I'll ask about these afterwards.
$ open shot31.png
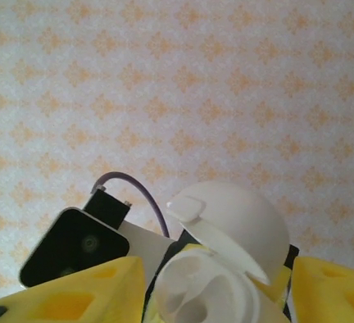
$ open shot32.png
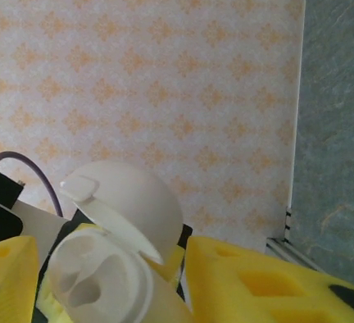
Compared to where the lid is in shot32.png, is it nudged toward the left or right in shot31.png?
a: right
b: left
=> a
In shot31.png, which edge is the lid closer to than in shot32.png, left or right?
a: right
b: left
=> a
